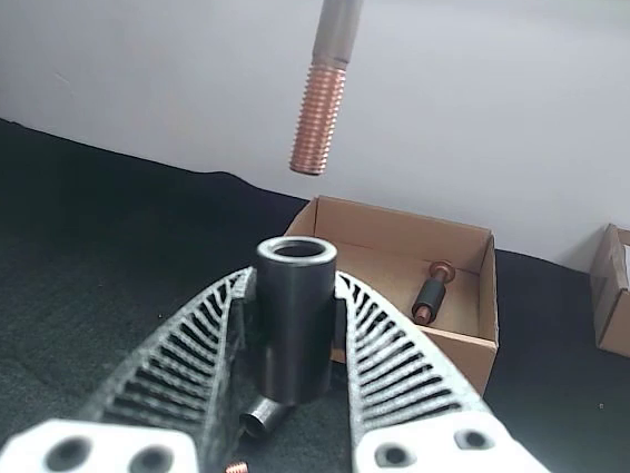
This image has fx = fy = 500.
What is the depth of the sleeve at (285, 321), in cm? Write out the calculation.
Physical span ≈ 1.7 cm
Edge pixels: (258, 321), (333, 321)
Span in the image = 333 - 258 = 75 px
Depth = focal length · physical span / span in the image = 500 · 1.7 / 75 = 11.3 cm
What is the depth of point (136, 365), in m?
0.091
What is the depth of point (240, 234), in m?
0.467
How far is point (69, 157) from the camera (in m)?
0.602
